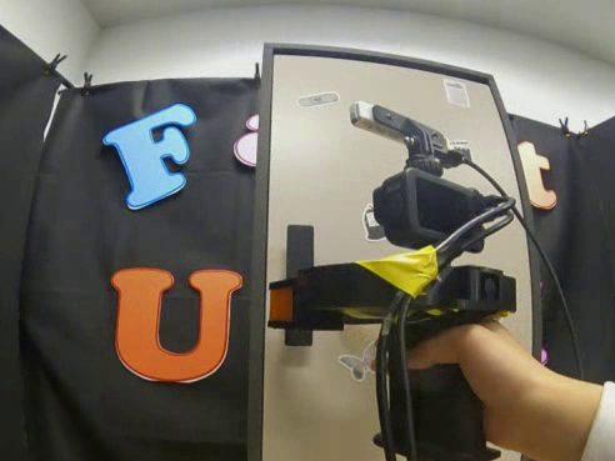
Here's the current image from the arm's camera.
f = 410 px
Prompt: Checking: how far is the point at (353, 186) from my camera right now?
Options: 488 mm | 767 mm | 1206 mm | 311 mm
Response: 488 mm

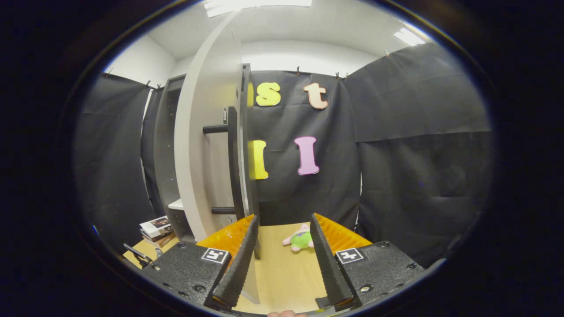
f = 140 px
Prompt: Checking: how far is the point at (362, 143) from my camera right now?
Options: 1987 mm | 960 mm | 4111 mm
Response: 960 mm

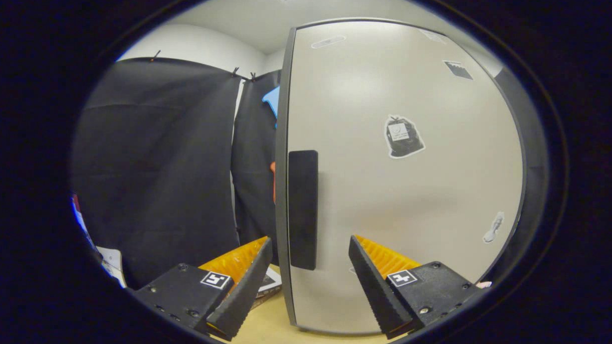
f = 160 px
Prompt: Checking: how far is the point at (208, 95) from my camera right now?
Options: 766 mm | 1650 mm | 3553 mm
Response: 766 mm

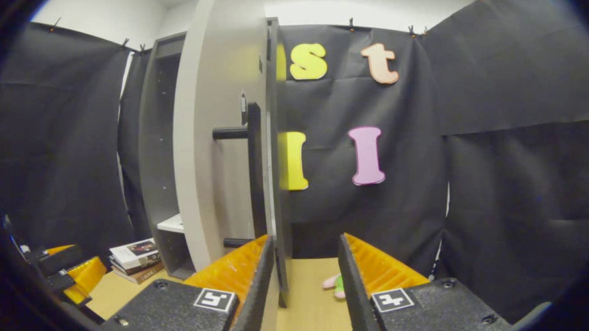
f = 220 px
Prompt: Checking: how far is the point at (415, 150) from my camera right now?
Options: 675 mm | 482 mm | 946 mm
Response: 946 mm

